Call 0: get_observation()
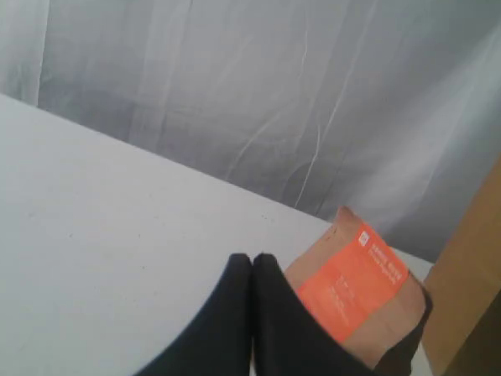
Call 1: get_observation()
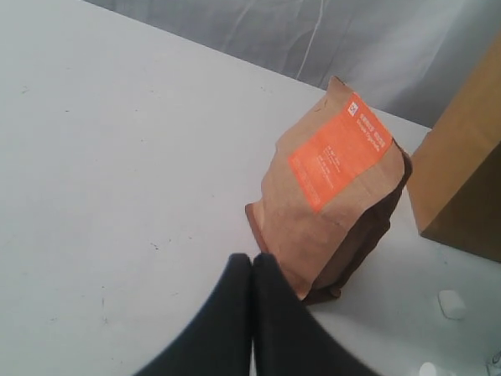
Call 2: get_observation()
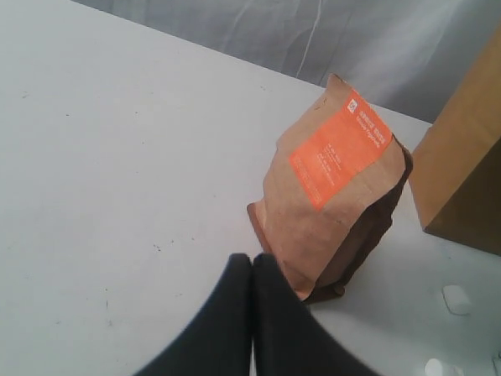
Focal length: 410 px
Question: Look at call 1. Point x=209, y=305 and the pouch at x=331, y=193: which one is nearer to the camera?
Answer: point x=209, y=305

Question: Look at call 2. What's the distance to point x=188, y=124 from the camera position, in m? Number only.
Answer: 0.542

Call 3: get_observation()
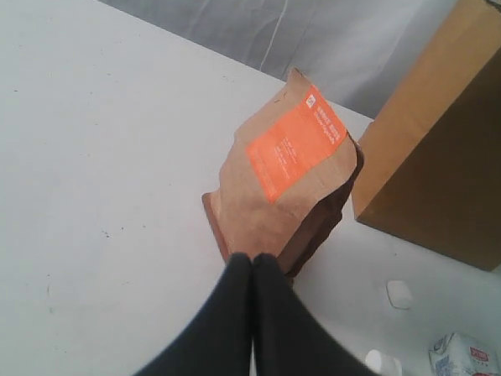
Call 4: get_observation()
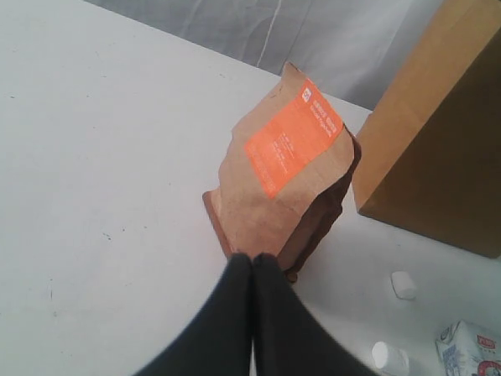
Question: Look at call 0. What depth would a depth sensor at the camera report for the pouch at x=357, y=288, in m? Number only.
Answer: 0.330

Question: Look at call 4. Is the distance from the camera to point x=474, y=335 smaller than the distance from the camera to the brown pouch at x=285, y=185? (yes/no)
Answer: no

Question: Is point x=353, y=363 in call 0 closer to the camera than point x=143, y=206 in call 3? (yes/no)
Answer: yes

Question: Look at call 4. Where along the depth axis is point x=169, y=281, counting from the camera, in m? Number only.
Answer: 0.361

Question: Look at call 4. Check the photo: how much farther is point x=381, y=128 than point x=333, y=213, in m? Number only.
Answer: 0.164

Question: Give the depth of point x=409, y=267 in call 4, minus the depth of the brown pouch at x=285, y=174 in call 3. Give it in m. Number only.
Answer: 0.166

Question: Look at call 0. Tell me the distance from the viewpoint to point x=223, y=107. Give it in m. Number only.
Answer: 0.805

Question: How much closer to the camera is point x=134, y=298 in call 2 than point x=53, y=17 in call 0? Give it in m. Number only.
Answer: 0.453

